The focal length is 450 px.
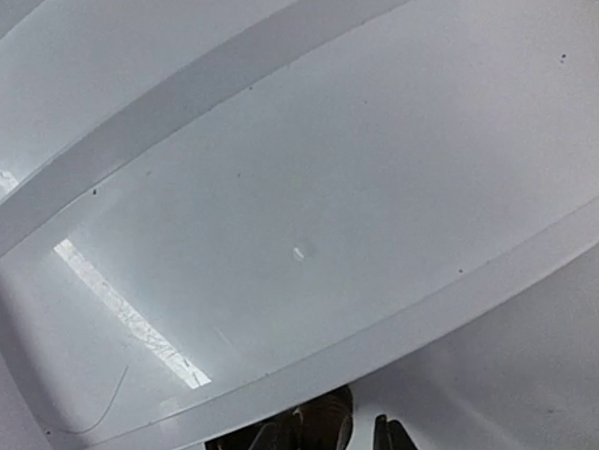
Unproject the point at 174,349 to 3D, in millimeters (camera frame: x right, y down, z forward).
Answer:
(-39, 39, 133)

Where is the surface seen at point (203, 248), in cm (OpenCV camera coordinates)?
(-2.8, 0.7, 13.0)

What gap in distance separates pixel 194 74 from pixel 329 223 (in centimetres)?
5.5

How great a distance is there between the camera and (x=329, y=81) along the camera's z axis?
0.400 ft

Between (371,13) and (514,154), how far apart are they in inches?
2.24

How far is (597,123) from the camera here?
4.29 inches

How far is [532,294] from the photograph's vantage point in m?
0.114

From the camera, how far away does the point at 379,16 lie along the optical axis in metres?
0.118

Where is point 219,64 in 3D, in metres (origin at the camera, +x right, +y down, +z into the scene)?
(-0.022, -0.043, 0.115)

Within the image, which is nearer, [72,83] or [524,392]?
[524,392]

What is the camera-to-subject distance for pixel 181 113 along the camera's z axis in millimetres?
124

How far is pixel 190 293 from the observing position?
0.131 metres

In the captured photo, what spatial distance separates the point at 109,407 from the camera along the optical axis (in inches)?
5.44

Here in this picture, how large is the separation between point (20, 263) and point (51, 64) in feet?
0.237

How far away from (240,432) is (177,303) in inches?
1.69

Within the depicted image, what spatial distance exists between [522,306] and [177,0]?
14.1 centimetres

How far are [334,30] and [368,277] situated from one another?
0.229 feet

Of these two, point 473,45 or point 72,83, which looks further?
point 72,83

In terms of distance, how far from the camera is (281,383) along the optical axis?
116mm

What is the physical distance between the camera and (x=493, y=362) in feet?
0.382

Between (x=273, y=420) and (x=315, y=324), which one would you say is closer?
(x=273, y=420)
